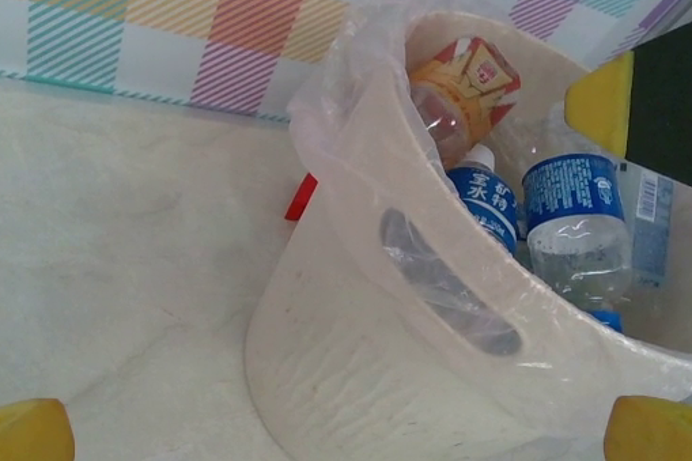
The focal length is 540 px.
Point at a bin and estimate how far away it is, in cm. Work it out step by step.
Position in the image: (370, 390)
Opposite edges: (289, 244), (654, 395)
Apparent size = √((654 - 289)² + (395 - 244)²) = 395 px
Real size ≈ 23.4 cm
Depth = focal length × real size / apparent size = 540 × 23.4 / 395 = 32.0 cm
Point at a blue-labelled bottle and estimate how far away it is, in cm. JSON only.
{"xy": [578, 231], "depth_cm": 30.4}
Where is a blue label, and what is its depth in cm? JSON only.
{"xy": [573, 184], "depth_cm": 31.1}
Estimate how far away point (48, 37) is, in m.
0.55
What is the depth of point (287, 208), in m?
0.60
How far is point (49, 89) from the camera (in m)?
0.57
